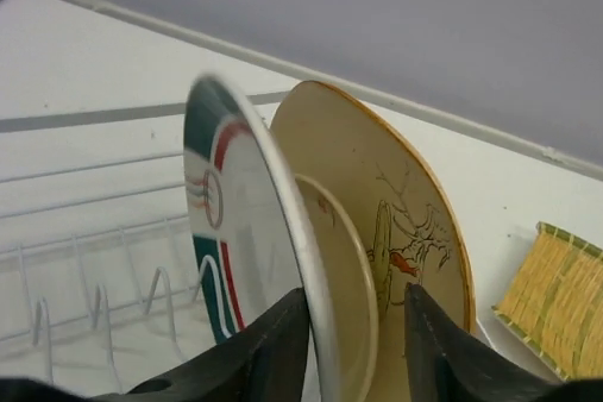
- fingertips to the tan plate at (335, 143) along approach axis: 10 cm.
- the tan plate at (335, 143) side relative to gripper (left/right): Left.
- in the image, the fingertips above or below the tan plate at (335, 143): Below.
